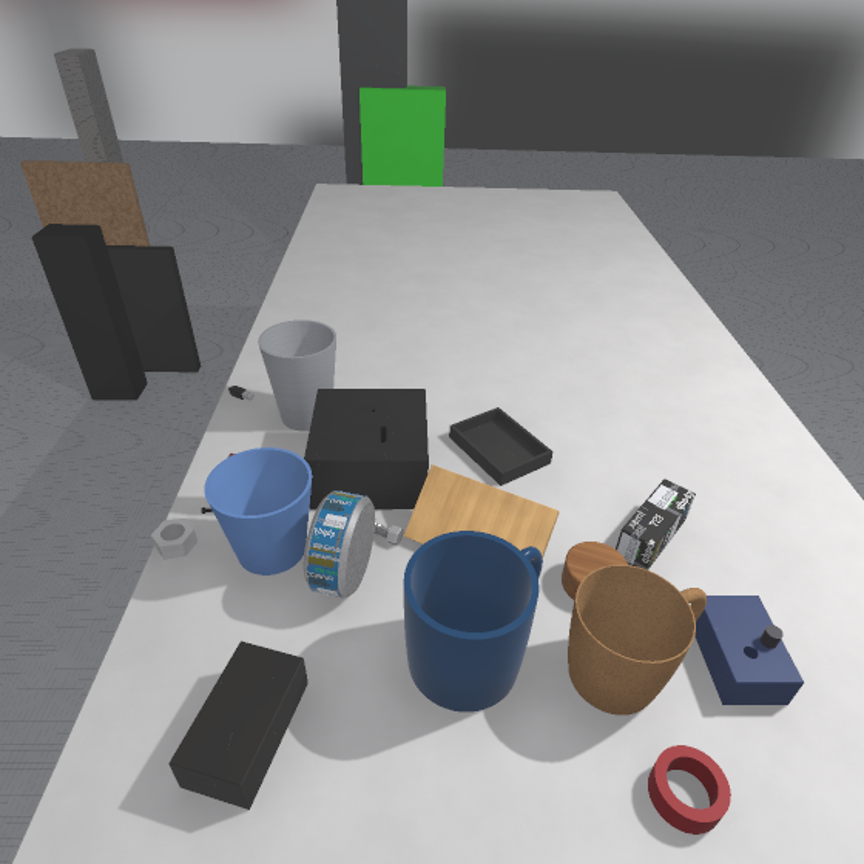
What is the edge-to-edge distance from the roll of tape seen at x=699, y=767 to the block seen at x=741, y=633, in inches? 2.2
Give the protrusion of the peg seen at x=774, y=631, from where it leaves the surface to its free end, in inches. 0.5
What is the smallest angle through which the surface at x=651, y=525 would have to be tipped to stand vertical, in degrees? 90
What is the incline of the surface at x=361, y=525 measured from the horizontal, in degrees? 88
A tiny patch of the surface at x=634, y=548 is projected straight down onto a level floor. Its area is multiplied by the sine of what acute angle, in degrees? 0
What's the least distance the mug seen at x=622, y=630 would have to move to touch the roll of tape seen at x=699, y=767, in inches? 1.2
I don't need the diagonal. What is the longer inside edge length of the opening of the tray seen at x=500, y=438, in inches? 3.5
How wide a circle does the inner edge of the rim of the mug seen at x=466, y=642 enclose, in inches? 3.3
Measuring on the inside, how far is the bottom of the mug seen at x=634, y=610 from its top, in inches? 3.1
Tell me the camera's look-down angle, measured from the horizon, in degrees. 38
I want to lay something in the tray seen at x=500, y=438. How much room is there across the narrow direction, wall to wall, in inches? 2.4
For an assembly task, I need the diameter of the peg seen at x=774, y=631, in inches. 0.5
